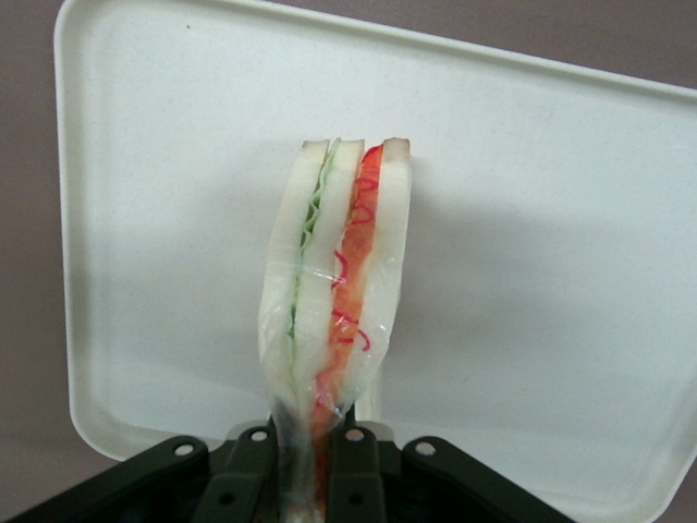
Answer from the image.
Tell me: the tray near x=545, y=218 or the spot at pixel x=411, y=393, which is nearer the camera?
the tray near x=545, y=218
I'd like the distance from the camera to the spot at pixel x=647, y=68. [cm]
19.8cm
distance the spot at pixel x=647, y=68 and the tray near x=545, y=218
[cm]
8.1cm
